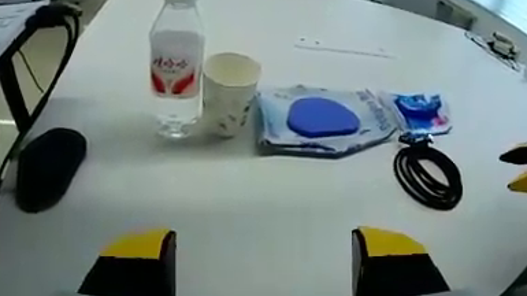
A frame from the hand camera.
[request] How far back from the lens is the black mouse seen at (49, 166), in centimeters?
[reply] 21.9
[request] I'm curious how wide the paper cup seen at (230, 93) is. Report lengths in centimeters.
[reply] 5.3
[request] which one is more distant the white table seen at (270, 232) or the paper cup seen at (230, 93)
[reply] paper cup
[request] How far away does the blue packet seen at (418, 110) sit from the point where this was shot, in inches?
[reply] 17.2
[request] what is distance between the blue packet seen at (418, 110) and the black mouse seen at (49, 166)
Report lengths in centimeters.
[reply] 51.7
